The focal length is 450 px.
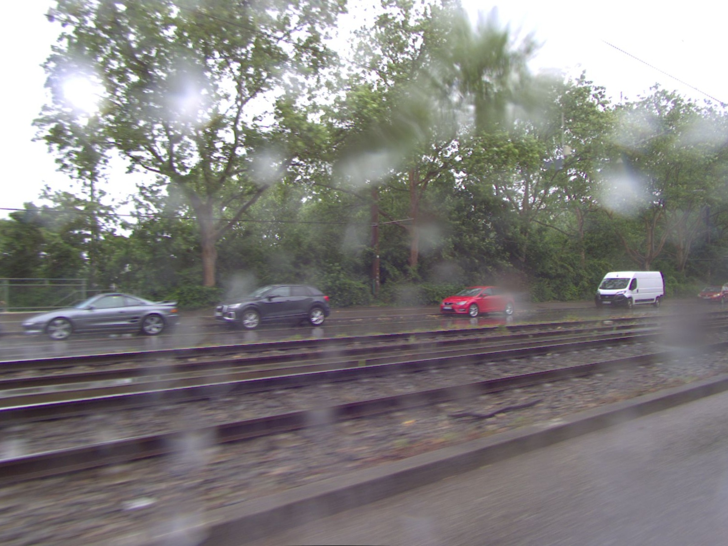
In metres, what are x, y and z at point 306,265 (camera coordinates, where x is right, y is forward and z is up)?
(-3.06, 23.65, 0.41)

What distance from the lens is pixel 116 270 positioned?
22.2m

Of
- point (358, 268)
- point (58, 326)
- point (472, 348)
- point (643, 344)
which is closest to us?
point (472, 348)

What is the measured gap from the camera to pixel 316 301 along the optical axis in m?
16.6

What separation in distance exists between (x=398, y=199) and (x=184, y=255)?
63.1 feet

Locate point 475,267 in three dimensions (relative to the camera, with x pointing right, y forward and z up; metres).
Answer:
(7.63, 31.21, 0.37)

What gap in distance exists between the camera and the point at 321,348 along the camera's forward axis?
314 inches

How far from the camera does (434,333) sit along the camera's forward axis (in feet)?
37.7

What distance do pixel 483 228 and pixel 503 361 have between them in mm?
24724

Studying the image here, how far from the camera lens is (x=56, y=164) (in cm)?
1665

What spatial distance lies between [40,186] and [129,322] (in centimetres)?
1337

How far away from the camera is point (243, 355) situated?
8.09 m

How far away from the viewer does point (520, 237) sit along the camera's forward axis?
99.7 feet

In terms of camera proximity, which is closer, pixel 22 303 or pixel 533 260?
pixel 22 303

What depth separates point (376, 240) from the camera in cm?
2860

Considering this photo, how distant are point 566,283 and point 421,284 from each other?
50.7ft

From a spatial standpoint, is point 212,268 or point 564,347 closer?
point 564,347

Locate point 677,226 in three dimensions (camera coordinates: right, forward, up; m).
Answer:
(37.77, 56.21, 5.42)

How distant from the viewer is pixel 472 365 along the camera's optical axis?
7484 mm

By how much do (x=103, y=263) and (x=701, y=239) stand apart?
62809 mm

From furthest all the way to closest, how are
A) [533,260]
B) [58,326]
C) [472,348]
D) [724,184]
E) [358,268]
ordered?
[724,184], [533,260], [358,268], [58,326], [472,348]

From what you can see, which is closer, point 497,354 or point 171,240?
point 497,354

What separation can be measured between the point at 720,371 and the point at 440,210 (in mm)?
21562
